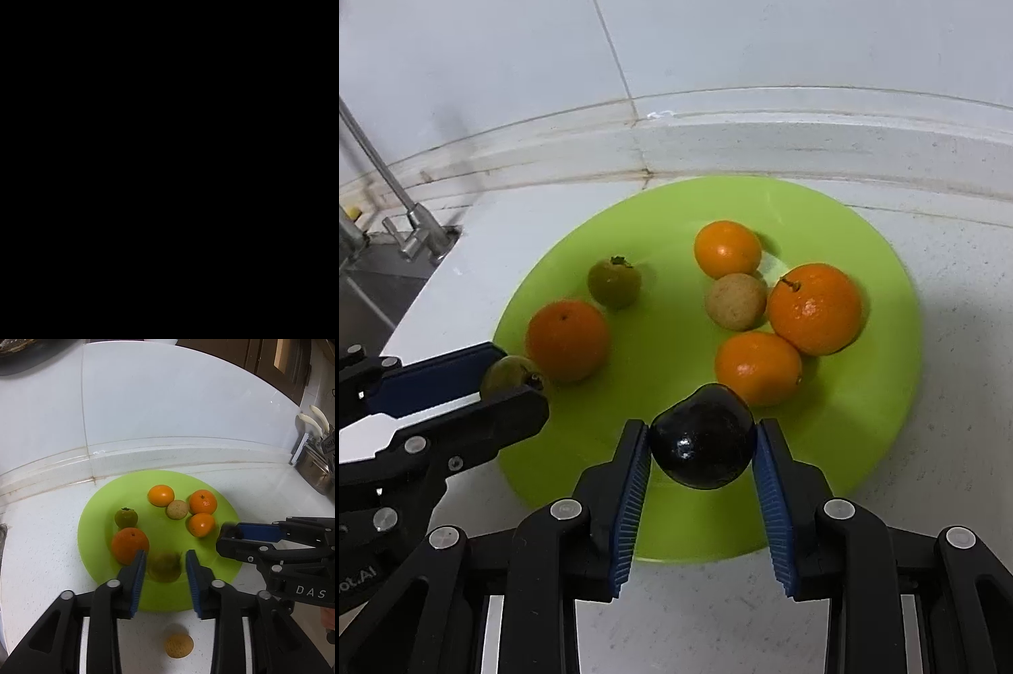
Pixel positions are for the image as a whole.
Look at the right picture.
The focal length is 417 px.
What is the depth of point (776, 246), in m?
0.221
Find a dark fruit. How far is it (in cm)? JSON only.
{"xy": [703, 444], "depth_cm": 10.5}
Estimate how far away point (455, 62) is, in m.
0.272
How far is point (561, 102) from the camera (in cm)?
29.4
